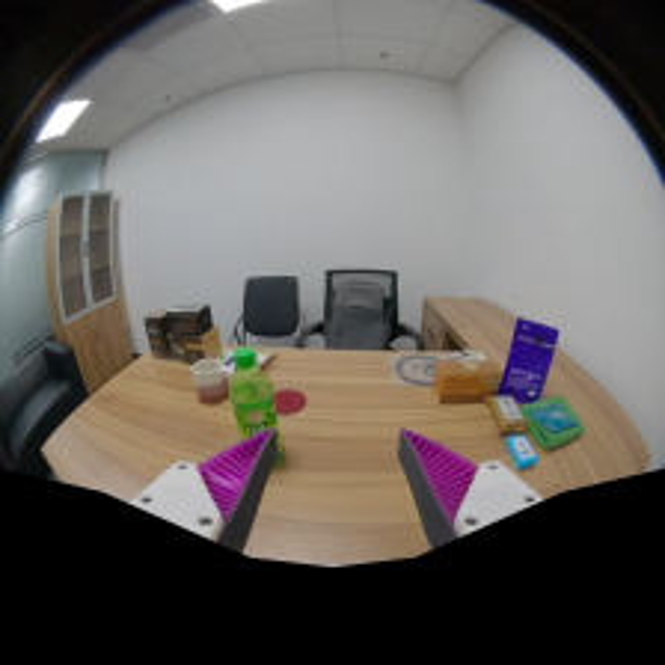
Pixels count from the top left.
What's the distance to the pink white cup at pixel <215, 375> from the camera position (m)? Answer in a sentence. Along the camera's viewing axis, the pink white cup at pixel <215, 375> is 0.516 meters out.
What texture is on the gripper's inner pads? Parallel ridges
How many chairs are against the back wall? Two chairs
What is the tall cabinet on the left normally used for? It is normally used for storing or displaying things.
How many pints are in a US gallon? There are 8 pints in a US gallon.
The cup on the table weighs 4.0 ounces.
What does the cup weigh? The cup weighs 4.0 ounces.
